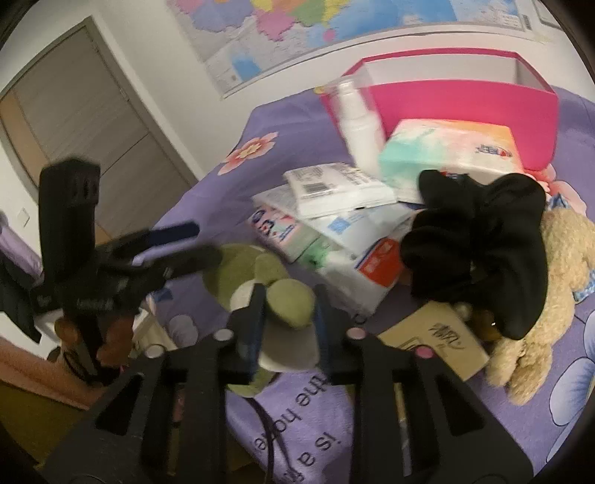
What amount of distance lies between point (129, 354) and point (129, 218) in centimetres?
135.9

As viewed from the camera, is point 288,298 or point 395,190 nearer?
point 288,298

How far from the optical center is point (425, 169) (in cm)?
15.6

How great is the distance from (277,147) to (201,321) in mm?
361

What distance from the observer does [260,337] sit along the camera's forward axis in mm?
89

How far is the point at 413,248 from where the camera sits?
121 mm

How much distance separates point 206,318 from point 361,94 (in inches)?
11.00

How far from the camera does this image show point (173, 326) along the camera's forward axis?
0.240 m

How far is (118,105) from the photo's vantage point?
95.4 cm

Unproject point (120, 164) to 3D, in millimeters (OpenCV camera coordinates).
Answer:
(-1038, -435, 1083)

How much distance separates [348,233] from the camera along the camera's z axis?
0.166m

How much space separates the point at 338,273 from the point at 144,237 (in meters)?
0.185

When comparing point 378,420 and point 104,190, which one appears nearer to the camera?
point 378,420

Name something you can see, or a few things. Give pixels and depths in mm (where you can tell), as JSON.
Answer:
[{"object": "tissue pack", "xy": [446, 152], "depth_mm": 140}, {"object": "white bottle", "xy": [359, 123], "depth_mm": 198}, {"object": "tan plush", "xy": [557, 268]}, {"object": "black cloth", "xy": [479, 246], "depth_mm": 96}, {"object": "pink box", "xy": [460, 100], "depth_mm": 146}, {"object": "brown carton", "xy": [443, 342], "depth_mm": 89}]

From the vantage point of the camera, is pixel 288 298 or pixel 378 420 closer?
pixel 378 420

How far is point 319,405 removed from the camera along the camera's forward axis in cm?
11.8

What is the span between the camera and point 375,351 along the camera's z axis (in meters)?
0.068

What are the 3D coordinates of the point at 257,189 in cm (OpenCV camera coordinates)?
(-4.9, -7.1, 35.5)
